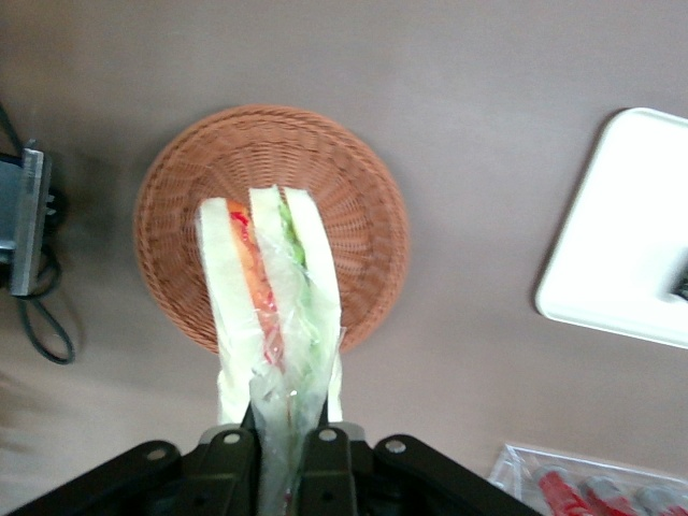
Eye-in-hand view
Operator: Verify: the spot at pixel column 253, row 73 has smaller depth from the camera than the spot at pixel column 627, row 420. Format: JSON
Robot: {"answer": true}
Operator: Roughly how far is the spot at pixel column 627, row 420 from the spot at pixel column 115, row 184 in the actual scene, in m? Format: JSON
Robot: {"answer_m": 0.762}
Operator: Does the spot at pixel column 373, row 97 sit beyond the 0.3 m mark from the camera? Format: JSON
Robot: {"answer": true}
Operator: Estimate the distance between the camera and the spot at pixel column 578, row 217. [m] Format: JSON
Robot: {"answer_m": 0.502}
